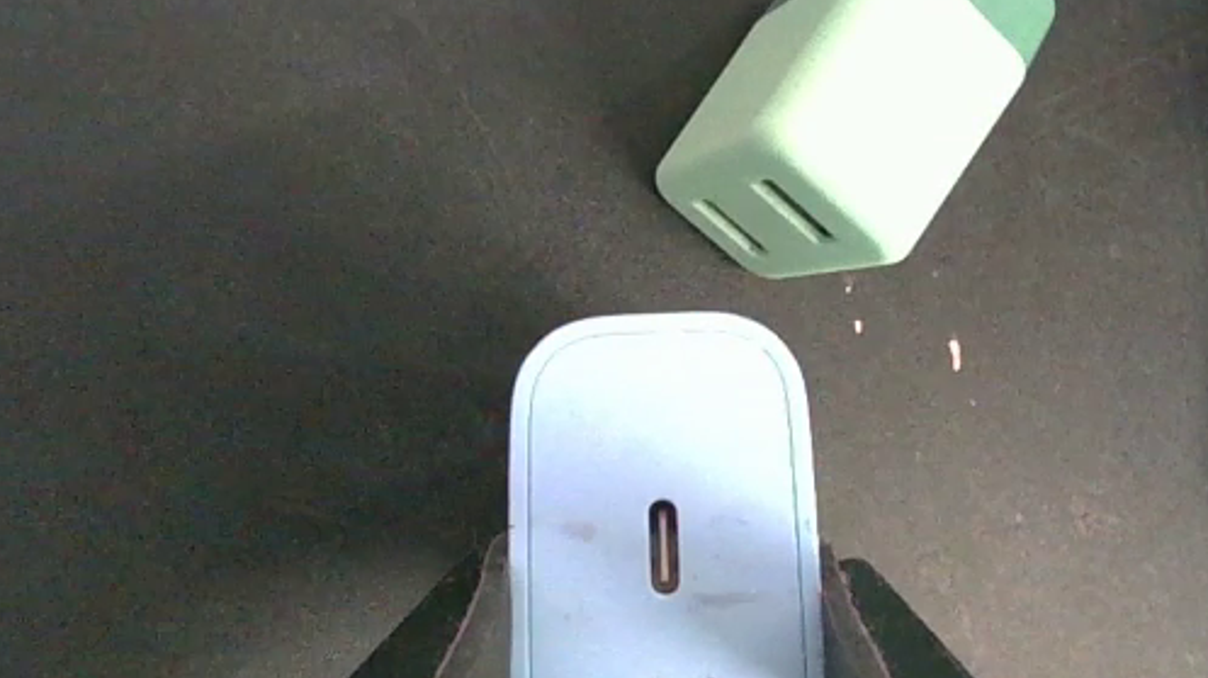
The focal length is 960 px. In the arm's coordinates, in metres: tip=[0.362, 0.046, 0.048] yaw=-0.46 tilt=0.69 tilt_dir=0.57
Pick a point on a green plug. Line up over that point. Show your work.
Green plug: at (856, 91)
Where the gripper would land: (669, 609)
Gap right in the picture ≈ 0.024 m
Gap up in the picture ≈ 0.058 m
Picture right, in the arm's axes = (cos(yaw), sin(yaw)) = (cos(-0.46), sin(-0.46)) = (0.896, -0.444)
Picture up, in the arm's axes = (-sin(yaw), cos(yaw)) = (0.444, 0.896)
Move = gap right × picture right + gap up × picture up = 0.024 × (0.896, -0.444) + 0.058 × (0.444, 0.896) = (0.047, 0.041) m
Goal = tip + move = (0.362, 0.046) + (0.047, 0.041) = (0.409, 0.087) m
Distance to move = √(0.047² + 0.041²) = 0.062 m
Lined up before moving (within 0.02 m)? 0.062 ≥ 0.02, so no
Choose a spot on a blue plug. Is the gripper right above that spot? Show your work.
Blue plug: at (667, 550)
Where the gripper would land: (669, 609)
Gap right in the picture ≈ -0.004 m
Gap up in the picture ≈ 0.007 m
Picture right, in the arm's axes = (cos(yaw), sin(yaw)) = (cos(-0.46), sin(-0.46)) = (0.896, -0.444)
Picture up, in the arm's axes = (-sin(yaw), cos(yaw)) = (0.444, 0.896)
Move = gap right × picture right + gap up × picture up = -0.004 × (0.896, -0.444) + 0.007 × (0.444, 0.896) = (0.000, 0.008) m
Goal = tip + move = (0.362, 0.046) + (0.000, 0.008) = (0.362, 0.054) m
Distance to move = √(0.000² + 0.008²) = 0.008 m
Lined up (within 0.02 m)? 0.008 < 0.02, so yes
